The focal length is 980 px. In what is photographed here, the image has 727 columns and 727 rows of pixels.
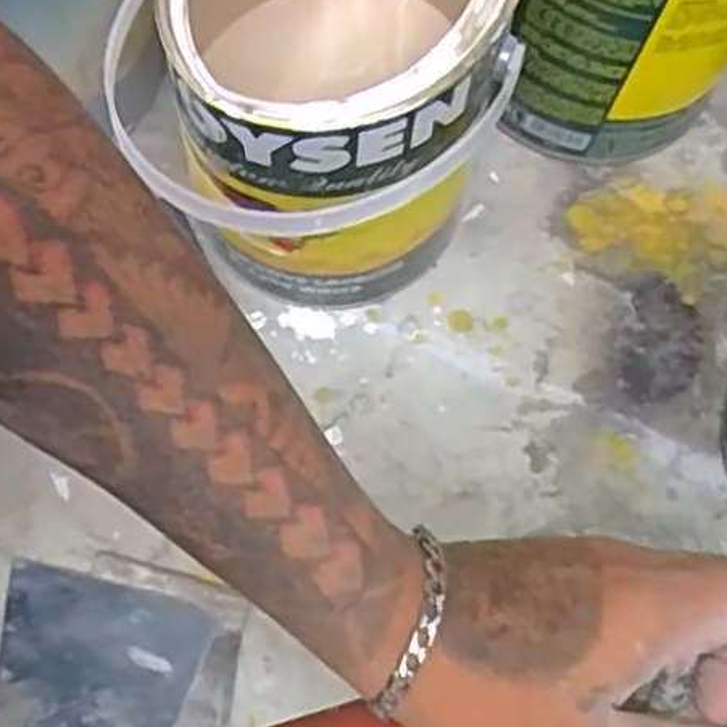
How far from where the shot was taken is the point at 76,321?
21.8 cm

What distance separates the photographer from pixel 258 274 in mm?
553

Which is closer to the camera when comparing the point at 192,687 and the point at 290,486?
the point at 290,486

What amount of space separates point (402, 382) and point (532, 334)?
0.082 metres

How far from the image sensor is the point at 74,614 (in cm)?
51.2

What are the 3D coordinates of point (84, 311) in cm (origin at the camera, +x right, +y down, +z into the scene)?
(-6.3, -1.2, 21.9)

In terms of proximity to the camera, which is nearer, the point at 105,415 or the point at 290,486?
the point at 105,415

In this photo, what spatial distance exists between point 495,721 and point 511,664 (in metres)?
0.016

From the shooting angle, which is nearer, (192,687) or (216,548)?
(216,548)

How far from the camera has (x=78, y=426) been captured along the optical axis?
237mm

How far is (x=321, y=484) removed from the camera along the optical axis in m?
0.270

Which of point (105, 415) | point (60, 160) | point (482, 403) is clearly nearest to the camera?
point (60, 160)

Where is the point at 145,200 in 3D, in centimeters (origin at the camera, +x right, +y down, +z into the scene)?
(-5.3, -4.0, 23.5)

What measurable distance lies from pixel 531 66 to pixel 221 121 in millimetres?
232

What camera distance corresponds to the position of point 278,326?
57.4 cm

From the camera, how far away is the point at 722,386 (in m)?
0.579

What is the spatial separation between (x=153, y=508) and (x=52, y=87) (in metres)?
0.110

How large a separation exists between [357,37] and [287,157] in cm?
17.5

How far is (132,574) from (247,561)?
0.279 meters

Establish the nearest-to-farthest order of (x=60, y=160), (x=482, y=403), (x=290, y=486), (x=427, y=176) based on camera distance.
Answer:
(x=60, y=160), (x=290, y=486), (x=427, y=176), (x=482, y=403)

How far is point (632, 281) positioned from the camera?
0.597 m

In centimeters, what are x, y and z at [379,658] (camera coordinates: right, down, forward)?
(0.4, 8.3, 28.5)

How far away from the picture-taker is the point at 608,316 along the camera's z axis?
1.924 ft
